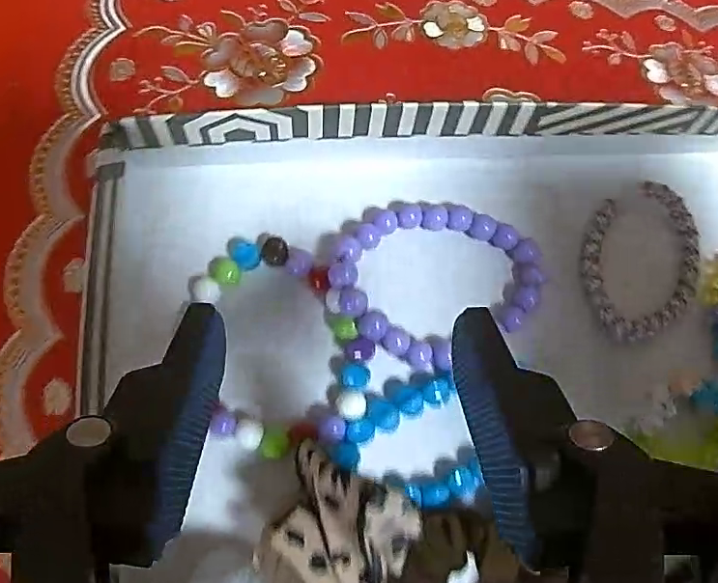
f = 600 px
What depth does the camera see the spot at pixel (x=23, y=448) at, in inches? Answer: 7
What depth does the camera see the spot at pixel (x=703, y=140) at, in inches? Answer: 9
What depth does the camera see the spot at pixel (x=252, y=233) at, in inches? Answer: 8
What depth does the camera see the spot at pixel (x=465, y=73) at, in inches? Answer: 9
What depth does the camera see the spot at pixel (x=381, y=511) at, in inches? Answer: 5
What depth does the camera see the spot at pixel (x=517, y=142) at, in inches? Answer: 8
